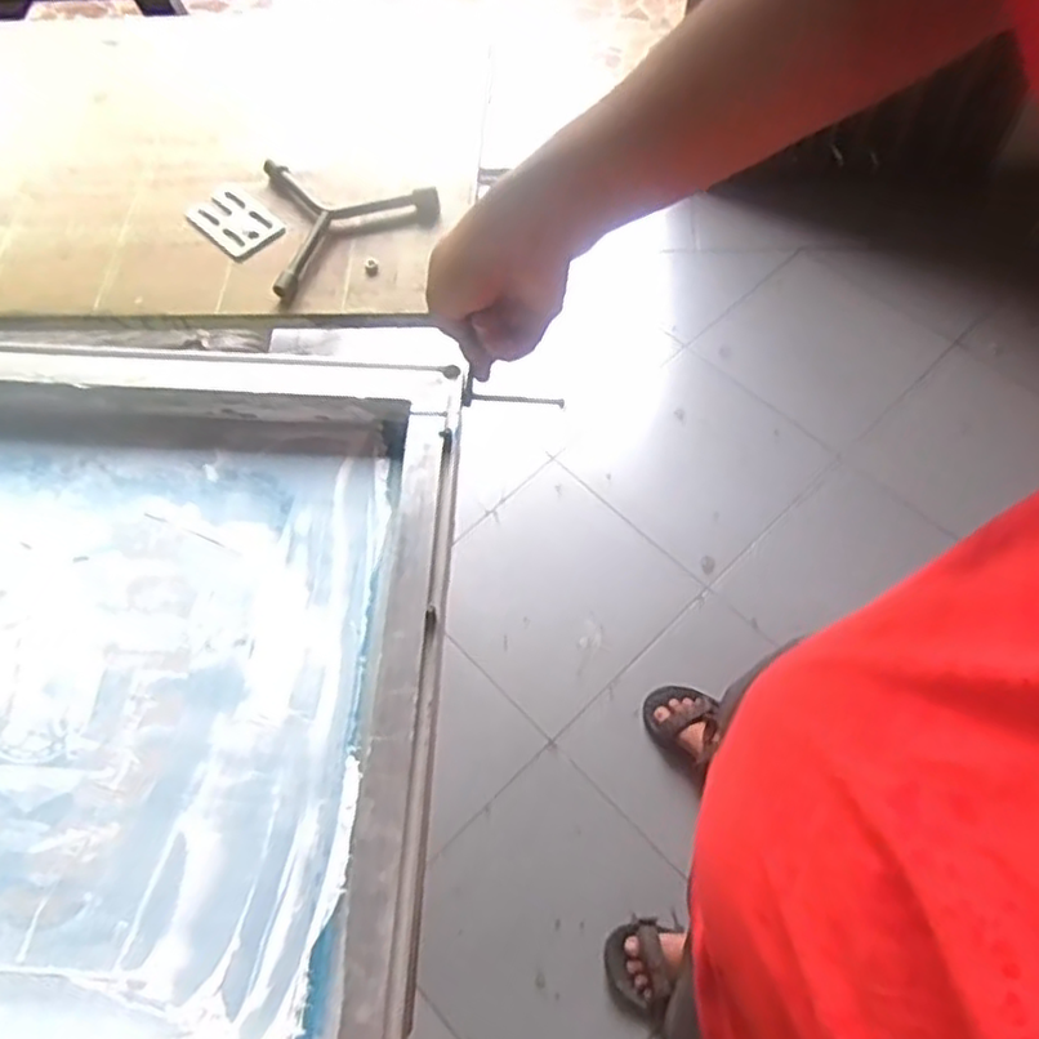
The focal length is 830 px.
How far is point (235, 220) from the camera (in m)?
0.702
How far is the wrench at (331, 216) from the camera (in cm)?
70.0
